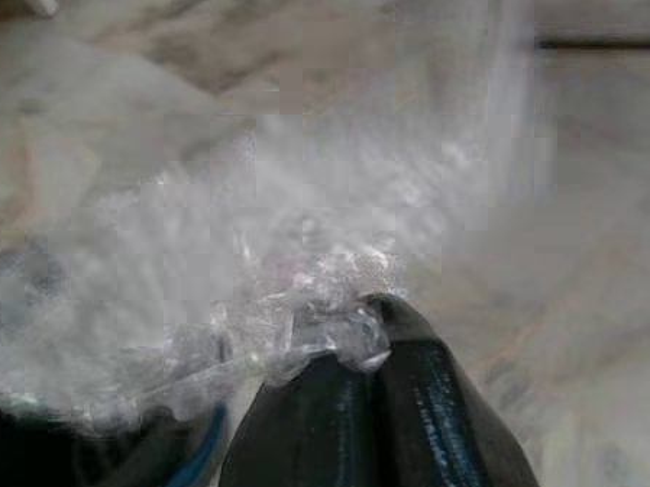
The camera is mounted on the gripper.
lens-to-pixel (220, 68) distance = 112.9 cm
lens-to-pixel (487, 374) distance = 76.1 cm
lens-to-pixel (497, 328) distance = 79.4 cm
lens-to-pixel (288, 96) distance = 105.5 cm
lens-to-pixel (365, 410) distance = 6.6 cm
lens-to-pixel (408, 389) distance = 6.6 cm
